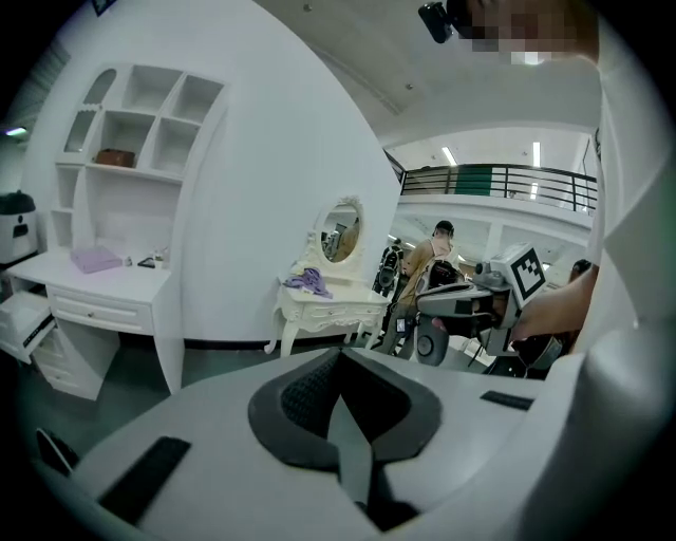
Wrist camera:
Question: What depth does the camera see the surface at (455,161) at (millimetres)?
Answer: Around 3148 millimetres.

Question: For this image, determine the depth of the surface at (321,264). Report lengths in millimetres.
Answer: Around 1446 millimetres.

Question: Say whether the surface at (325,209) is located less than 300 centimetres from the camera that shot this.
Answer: Yes.

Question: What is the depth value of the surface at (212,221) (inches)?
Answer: Around 35.4 inches.

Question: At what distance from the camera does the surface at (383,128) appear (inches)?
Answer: Around 145.0 inches.

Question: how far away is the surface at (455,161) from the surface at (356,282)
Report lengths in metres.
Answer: Around 4.430 metres.

